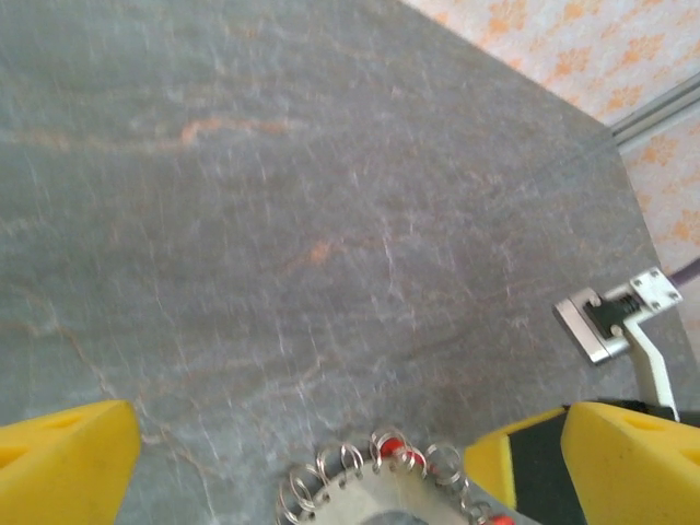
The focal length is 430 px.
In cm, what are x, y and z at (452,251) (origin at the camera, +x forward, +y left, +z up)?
(37.1, -9.3, 1.1)

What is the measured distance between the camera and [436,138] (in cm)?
42.1

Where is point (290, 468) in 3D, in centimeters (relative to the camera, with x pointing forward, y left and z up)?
(23.1, 2.9, -11.1)

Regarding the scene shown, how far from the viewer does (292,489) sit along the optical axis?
0.227m

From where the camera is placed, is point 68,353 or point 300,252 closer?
point 68,353

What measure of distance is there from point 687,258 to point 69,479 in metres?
0.801

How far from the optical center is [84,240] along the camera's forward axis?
218 millimetres

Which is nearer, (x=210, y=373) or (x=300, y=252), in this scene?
(x=210, y=373)

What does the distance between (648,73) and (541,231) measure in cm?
39.2

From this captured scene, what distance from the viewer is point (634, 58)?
2.017ft

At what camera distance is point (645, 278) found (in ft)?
0.733

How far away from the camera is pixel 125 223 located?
9.13 inches

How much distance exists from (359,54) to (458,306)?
252mm

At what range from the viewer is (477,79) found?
1.691 ft

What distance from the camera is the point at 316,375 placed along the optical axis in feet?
0.853

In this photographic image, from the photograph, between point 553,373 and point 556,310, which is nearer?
point 556,310

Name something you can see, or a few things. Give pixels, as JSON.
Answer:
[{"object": "keyring", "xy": [377, 494]}]

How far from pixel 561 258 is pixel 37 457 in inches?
19.31
